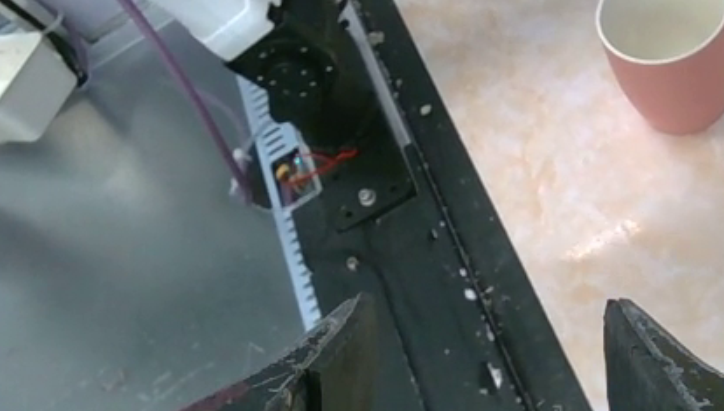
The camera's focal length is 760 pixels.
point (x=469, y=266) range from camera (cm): 54.0
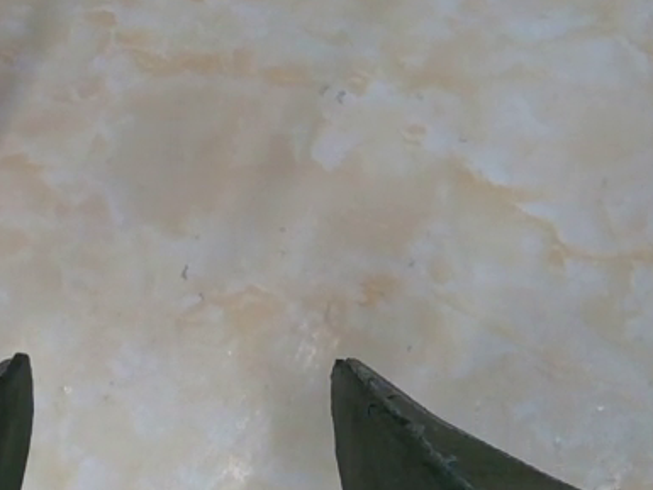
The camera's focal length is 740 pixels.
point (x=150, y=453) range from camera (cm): 26.9
